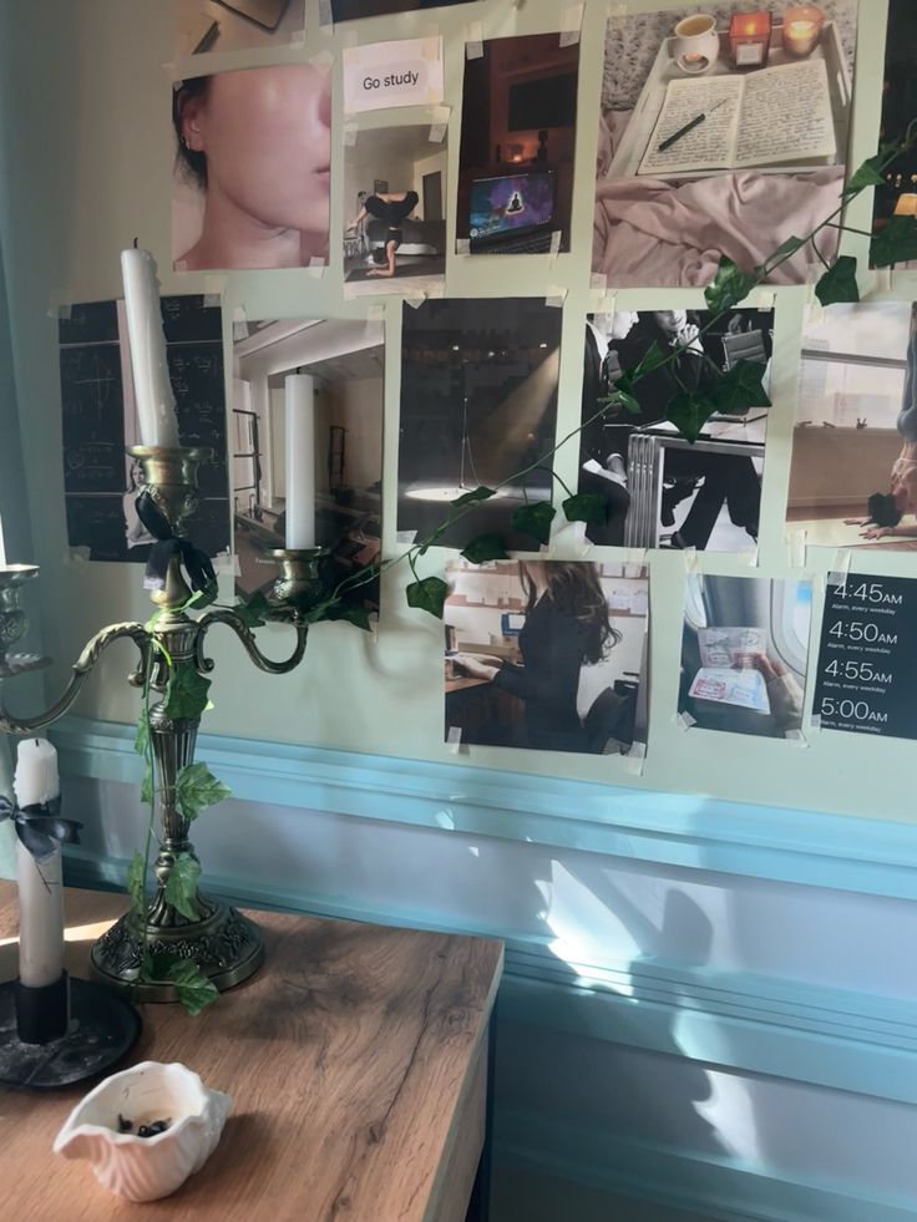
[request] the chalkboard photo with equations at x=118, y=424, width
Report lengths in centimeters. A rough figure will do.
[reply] About 11 cm across.
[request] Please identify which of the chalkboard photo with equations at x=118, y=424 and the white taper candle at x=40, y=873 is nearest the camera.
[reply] The white taper candle, by the look of it.
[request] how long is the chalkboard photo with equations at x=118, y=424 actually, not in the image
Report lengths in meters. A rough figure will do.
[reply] It's about 0.18 m long.
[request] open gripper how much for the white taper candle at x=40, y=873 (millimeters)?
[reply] Around 21 mm across.
